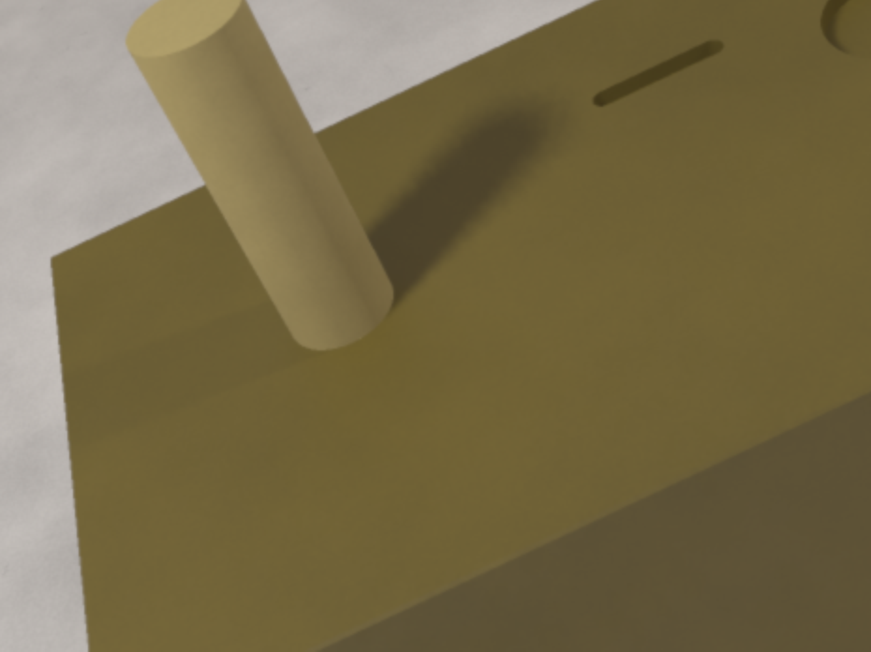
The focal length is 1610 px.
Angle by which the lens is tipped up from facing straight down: 51°
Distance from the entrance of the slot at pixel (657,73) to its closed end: 3 millimeters
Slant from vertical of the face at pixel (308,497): 90°
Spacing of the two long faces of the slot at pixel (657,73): 5 millimeters
